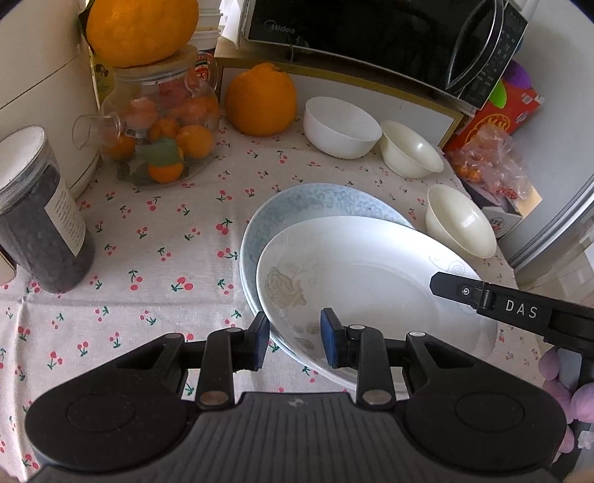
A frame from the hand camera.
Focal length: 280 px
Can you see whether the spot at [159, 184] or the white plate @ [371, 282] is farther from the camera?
The spot at [159, 184]

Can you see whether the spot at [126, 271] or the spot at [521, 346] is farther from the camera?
The spot at [521, 346]

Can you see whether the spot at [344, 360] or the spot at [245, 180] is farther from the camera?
The spot at [245, 180]

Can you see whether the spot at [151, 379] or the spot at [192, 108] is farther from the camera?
The spot at [192, 108]

